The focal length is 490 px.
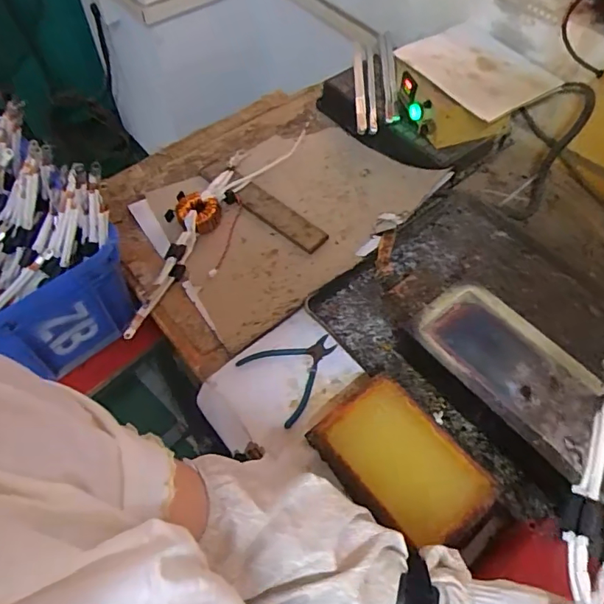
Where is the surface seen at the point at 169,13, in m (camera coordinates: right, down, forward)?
(-0.349, -0.761, 1.290)

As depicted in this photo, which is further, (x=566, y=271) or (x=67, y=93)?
(x=67, y=93)

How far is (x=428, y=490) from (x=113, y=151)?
2058 mm

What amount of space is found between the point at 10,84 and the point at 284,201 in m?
1.44

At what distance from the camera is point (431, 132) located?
3.098ft

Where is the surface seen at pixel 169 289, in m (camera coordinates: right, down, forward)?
(-0.230, -0.021, 0.844)

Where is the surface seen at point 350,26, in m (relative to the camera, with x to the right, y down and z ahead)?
(0.120, -0.688, 1.218)

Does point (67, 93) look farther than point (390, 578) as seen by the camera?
Yes

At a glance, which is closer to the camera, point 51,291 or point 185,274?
point 51,291

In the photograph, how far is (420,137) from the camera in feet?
3.17

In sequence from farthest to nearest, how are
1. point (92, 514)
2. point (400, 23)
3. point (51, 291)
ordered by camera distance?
1. point (400, 23)
2. point (51, 291)
3. point (92, 514)

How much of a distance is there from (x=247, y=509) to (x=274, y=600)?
8.3cm

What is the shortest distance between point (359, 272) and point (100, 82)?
1.55m

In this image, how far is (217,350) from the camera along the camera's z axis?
779mm

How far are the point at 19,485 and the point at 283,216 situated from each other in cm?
75.8

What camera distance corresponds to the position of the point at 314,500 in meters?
0.42

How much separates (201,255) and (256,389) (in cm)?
29.4

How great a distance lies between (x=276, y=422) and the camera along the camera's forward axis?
690 millimetres

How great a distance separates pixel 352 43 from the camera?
1223mm

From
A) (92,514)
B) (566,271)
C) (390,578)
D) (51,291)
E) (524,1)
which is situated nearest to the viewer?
(92,514)

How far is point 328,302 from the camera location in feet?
2.62

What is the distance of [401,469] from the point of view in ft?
2.00

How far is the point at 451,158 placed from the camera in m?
0.95
